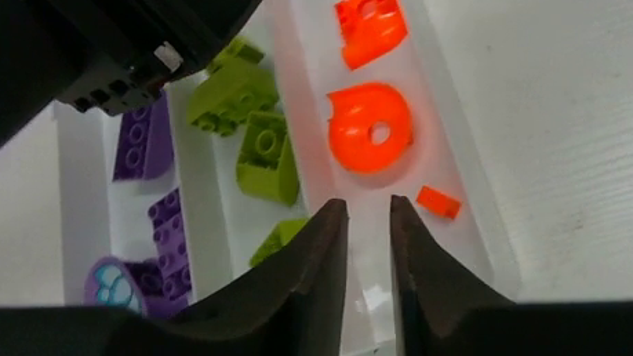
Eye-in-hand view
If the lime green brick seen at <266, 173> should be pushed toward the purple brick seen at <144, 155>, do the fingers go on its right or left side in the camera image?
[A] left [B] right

B

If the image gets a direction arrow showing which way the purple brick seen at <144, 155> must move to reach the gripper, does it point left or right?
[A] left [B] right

B

